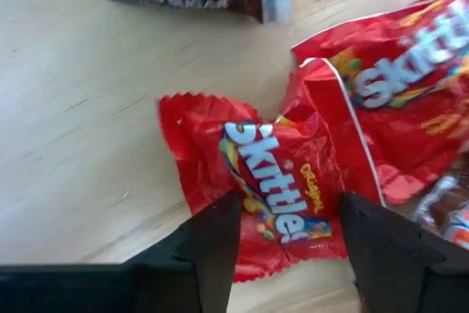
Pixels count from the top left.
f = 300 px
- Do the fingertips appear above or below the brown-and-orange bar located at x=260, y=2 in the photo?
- below
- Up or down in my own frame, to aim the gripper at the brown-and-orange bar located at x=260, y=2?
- up
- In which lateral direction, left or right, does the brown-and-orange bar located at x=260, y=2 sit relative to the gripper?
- left
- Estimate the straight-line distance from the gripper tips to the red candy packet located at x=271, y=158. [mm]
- 22 millimeters
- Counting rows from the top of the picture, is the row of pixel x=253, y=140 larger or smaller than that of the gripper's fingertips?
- smaller
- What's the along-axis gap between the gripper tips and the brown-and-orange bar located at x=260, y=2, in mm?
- 17 millimeters
